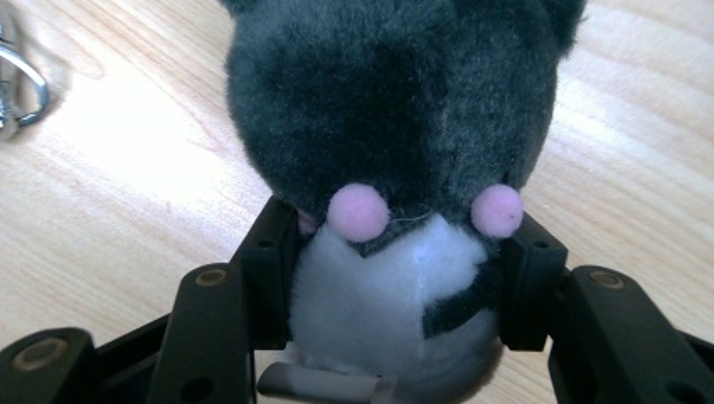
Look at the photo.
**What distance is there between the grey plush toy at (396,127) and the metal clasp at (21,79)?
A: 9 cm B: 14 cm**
B

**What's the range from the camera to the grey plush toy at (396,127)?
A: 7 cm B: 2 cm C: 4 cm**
A

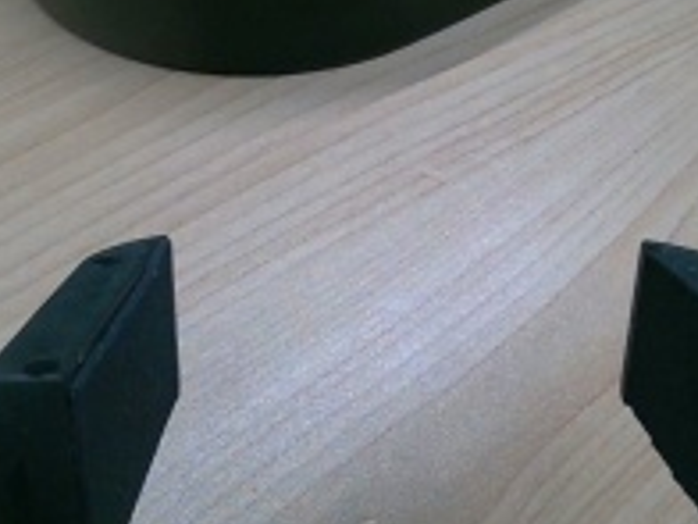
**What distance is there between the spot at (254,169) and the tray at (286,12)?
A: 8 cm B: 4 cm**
B

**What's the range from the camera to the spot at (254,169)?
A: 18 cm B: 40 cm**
A

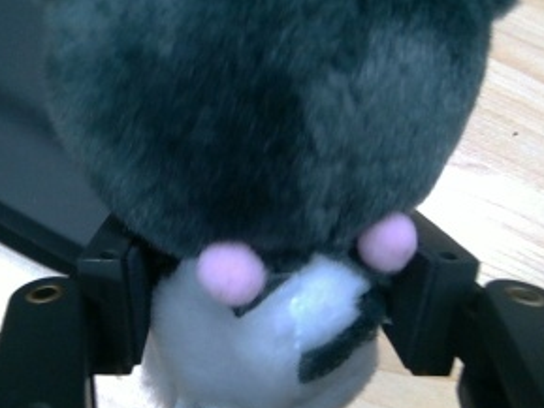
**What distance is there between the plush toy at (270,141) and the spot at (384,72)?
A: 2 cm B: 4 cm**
A

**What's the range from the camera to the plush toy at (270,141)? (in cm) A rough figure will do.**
7 cm

